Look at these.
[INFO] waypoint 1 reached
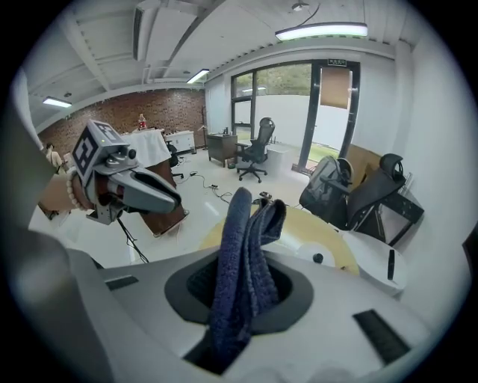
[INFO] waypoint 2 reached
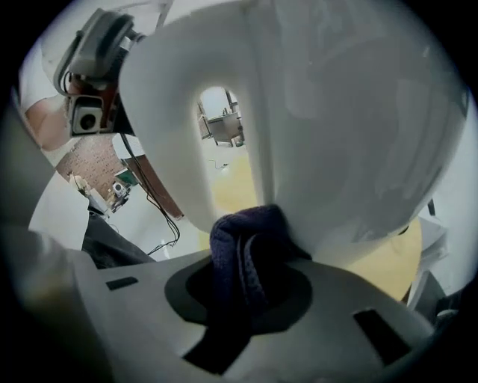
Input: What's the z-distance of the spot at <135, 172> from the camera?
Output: Approximately 1.0m
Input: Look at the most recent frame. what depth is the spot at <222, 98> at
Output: Approximately 3.0m
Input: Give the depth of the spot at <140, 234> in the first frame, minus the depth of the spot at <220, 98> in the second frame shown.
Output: -2.0m
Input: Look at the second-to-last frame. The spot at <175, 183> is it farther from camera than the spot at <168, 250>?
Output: Yes
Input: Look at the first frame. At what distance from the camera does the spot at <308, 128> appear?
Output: Approximately 2.1m
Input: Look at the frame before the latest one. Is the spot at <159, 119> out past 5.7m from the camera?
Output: No
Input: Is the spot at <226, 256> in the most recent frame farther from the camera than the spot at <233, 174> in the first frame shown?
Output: No
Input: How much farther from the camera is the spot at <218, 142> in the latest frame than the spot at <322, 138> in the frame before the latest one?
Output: 1.3m
